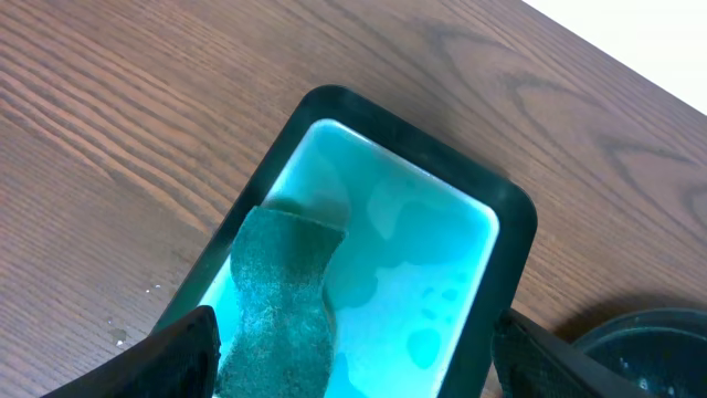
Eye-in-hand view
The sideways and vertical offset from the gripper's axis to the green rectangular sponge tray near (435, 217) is 0.06 metres to the right and 0.06 metres down.
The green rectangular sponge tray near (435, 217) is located 0.19 metres from the end effector's fingertips.
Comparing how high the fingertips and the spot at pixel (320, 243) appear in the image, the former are lower.
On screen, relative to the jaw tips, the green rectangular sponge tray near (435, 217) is higher.
